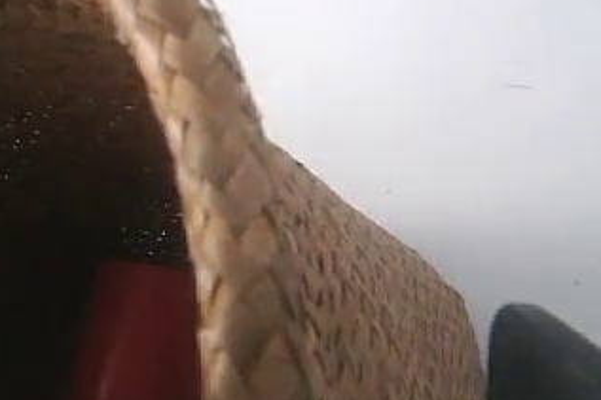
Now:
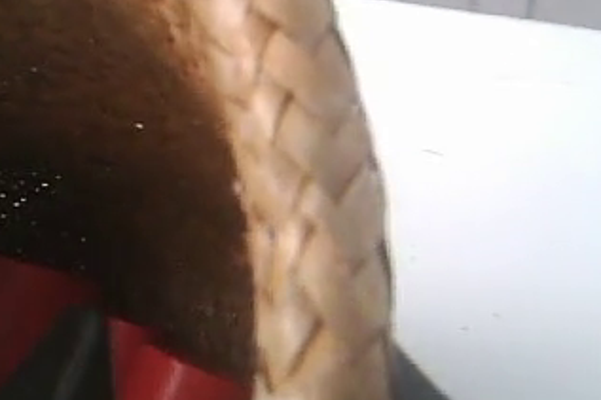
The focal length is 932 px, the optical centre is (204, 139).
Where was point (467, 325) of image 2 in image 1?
[575, 273]
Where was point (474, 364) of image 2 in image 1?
[587, 317]
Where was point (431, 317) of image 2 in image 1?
[533, 268]
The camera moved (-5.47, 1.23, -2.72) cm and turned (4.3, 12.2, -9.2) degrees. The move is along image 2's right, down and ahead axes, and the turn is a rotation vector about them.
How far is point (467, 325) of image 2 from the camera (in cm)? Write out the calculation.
Same point in image 1: (575, 273)
Lens distortion: small
With the camera's turn undone = (575, 273) rotated by (-4.3, -12.2, 9.2) degrees = (335, 376)
Shift in x = 335 - 467 = -132 px
Pixels from centre = 335 - 204 = 131 px
Depth = (focal length * move right - pixels from centre * move ahead) / shift = (932 * (-5.47) - 131 * (-2.72)) / (-132) = (-5098.04 - (-356.32)) / (-132) = -4741.72 / (-132) = 35.9 cm
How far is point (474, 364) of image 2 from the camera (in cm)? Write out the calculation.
Same point in image 1: (587, 317)
Lens distortion: small
With the camera's turn undone = (587, 317) rotated by (-4.3, -12.2, 9.2) degrees = (340, 420)
Shift in x = 340 - 474 = -134 px
Pixels from centre = 340 - 204 = 136 px
Depth = (focal length * move right - pixels from centre * move ahead) / shift = (932 * (-5.47) - 136 * (-2.72)) / (-134) = (-5098.04 - (-369.92)) / (-134) = -4728.12 / (-134) = 35.3 cm
